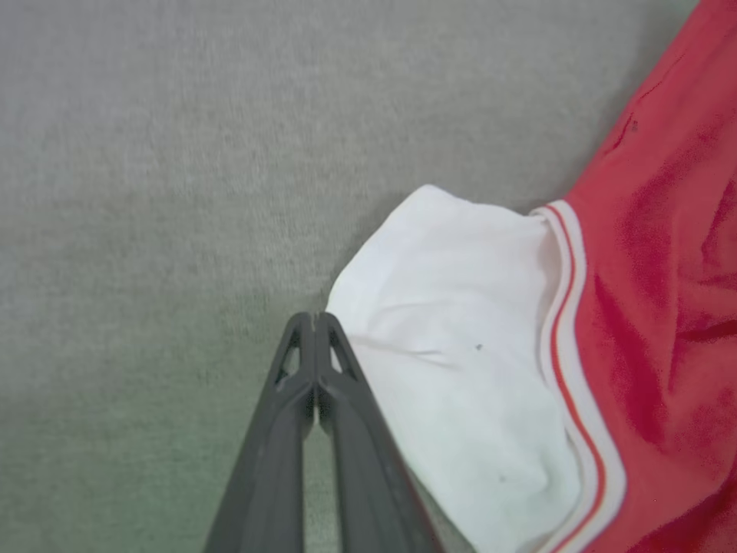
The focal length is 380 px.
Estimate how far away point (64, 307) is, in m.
0.142
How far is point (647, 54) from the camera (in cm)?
21.2
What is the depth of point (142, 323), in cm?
14.2
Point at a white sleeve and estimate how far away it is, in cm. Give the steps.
Location: (457, 369)
Edges: (404, 200), (570, 514)
Size in the image = sqrt((570 - 404)**2 + (514 - 200)**2) = 355 px
Real size ~ 12.8 cm
Depth = focal length * real size / size in the image = 380 * 12.8 / 355 = 13.7 cm
